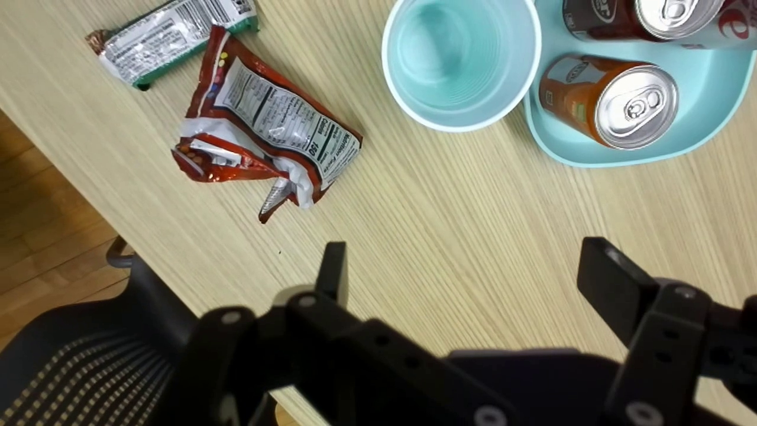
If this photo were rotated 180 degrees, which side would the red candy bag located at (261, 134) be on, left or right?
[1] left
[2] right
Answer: 2
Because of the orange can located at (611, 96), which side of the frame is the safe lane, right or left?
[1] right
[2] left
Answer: 2
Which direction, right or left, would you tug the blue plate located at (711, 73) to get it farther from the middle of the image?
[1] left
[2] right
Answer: 2
